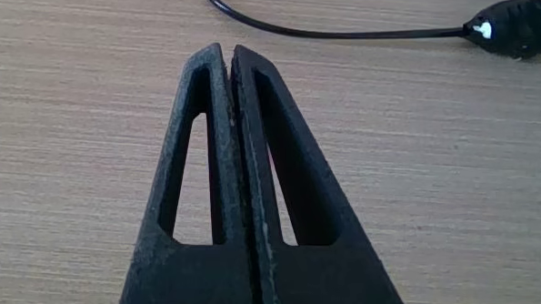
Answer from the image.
the spot at pixel <526, 170> camera range = 28.8 cm
the spot at pixel <373, 203> depth from viewpoint = 26.6 cm
the spot at pixel <129, 223> or the spot at pixel <325, 72> nearer camera = the spot at pixel <129, 223>
greater camera distance (the spot at pixel <54, 268>, the spot at pixel <350, 107>) = the spot at pixel <350, 107>
depth of the spot at pixel <523, 3> = 30.8 cm
